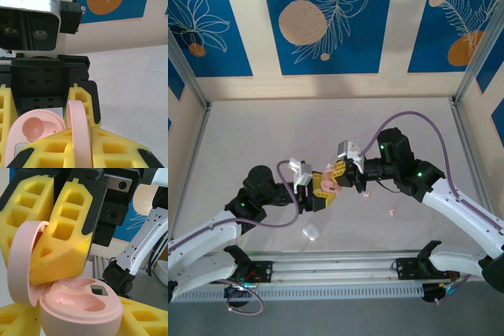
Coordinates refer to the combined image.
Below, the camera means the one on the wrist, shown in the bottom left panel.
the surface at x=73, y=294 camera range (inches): 2.7
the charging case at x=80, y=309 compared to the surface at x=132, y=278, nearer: charging case at x=80, y=309
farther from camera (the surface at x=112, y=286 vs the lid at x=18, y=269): surface at x=112, y=286
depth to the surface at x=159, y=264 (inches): 28.7
